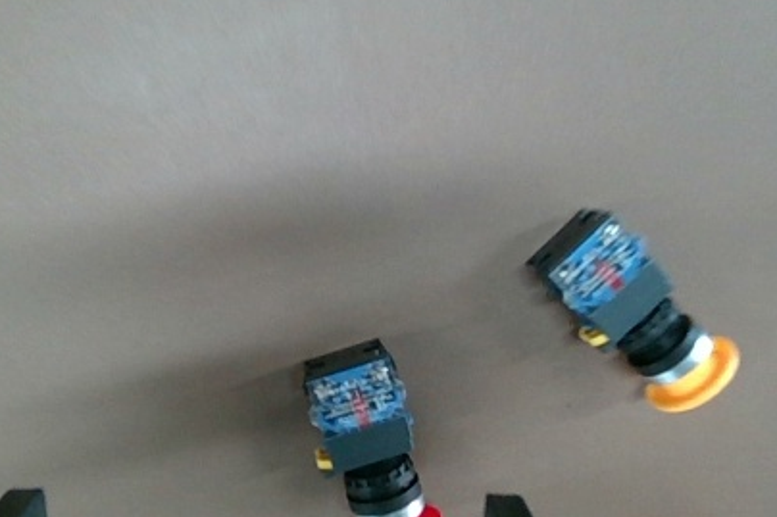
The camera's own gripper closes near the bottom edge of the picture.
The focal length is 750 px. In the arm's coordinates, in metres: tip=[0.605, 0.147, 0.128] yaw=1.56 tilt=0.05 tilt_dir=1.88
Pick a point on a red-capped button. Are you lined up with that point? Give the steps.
Red-capped button: pixel (370, 450)
Where the gripper would land: (275, 357)
Offset right in the picture ~ 0.035 m
Offset up in the picture ~ -0.029 m
Picture right, in the arm's axes = (cos(yaw), sin(yaw)) = (cos(1.56), sin(1.56)) = (0.011, 1.000)
Picture up, in the arm's axes = (-sin(yaw), cos(yaw)) = (-1.000, 0.011)
Move = offset right * picture right + offset up * picture up = 0.035 * (0.011, 1.000) + (-0.029) * (-1.000, 0.011) = (0.029, 0.035) m
New position = tip + move = (0.605, 0.147) + (0.029, 0.035) = (0.634, 0.182) m
Distance to move = sqrt(0.029**2 + 0.035**2) = 0.045 m
Lined up (within 0.02 m)? 0.045 >= 0.02, so no
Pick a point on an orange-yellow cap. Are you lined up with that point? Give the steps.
Orange-yellow cap: pixel (641, 318)
Where the gripper would land: (275, 357)
Offset right in the picture ~ 0.137 m
Offset up in the picture ~ 0.019 m
Picture right, in the arm's axes = (cos(yaw), sin(yaw)) = (cos(1.56), sin(1.56)) = (0.011, 1.000)
Picture up, in the arm's axes = (-sin(yaw), cos(yaw)) = (-1.000, 0.011)
Move = offset right * picture right + offset up * picture up = 0.137 * (0.011, 1.000) + 0.019 * (-1.000, 0.011) = (-0.017, 0.137) m
New position = tip + move = (0.605, 0.147) + (-0.017, 0.137) = (0.588, 0.284) m
Distance to move = sqrt((-0.017)**2 + 0.137**2) = 0.138 m
Lined up (within 0.02 m)? 0.138 >= 0.02, so no
